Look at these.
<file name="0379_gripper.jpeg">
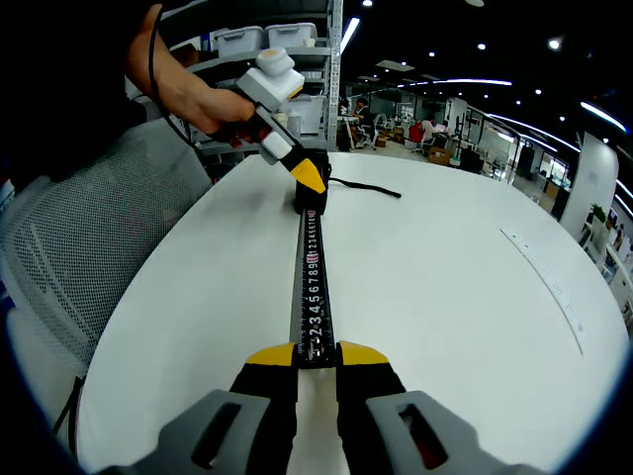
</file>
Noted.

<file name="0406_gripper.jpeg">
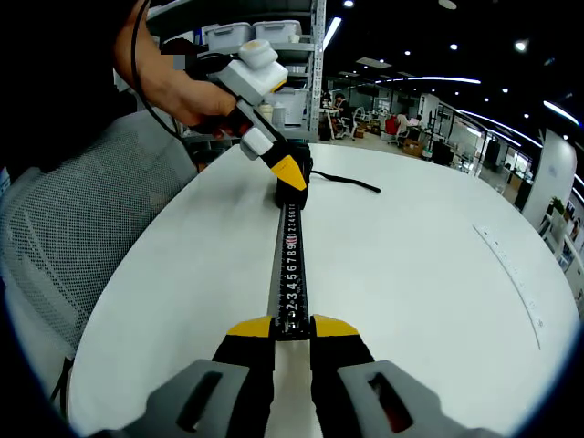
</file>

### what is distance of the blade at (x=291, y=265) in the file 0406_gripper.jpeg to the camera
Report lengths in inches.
approximately 6.6 in

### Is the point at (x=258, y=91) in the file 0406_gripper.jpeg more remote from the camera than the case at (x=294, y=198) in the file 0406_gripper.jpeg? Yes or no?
no

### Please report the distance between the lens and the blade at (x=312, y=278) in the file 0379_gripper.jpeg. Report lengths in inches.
approximately 6.9 in

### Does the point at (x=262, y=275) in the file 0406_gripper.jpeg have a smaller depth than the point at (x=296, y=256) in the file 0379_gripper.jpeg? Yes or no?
yes

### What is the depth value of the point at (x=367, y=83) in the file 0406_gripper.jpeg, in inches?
approximately 182.6 in

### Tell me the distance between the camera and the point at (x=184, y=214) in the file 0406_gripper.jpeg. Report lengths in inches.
approximately 9.9 in

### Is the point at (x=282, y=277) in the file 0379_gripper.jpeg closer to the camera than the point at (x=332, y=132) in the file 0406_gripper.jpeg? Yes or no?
yes

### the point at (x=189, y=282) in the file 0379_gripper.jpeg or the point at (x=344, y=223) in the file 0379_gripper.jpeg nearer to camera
the point at (x=189, y=282) in the file 0379_gripper.jpeg

